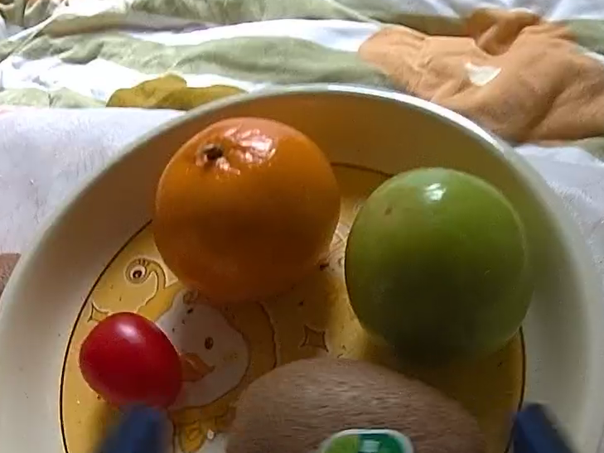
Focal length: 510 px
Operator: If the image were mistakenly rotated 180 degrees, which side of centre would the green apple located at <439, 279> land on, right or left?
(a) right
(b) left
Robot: (b) left
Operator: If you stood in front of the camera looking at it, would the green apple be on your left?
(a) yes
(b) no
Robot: (a) yes
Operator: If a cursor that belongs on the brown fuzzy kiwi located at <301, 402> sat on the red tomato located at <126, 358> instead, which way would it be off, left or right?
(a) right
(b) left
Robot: (b) left
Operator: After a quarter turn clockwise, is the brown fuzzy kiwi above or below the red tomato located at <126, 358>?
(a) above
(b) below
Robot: (b) below
